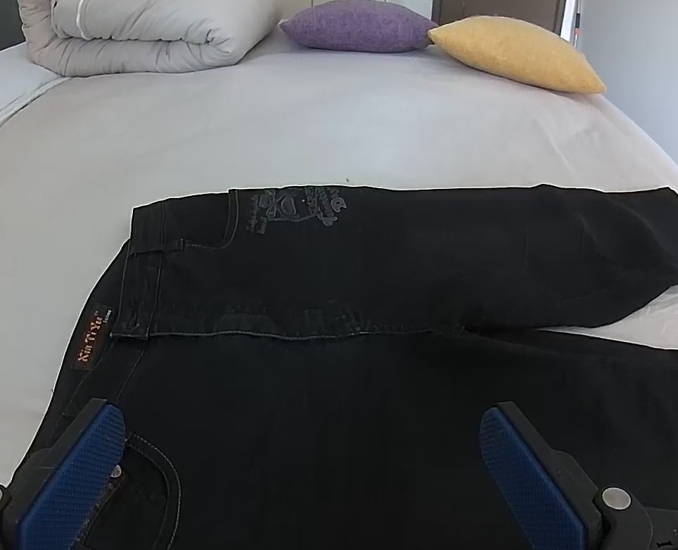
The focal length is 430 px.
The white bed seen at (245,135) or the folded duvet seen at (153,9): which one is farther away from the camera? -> The folded duvet.
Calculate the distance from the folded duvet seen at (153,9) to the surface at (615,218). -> About 1.116 m.
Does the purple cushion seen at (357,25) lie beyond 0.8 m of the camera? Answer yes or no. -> Yes.
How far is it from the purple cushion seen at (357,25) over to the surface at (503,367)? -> About 1.077 m.
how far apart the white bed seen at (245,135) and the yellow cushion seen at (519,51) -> About 0.745 m.
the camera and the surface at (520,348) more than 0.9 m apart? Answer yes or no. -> No.
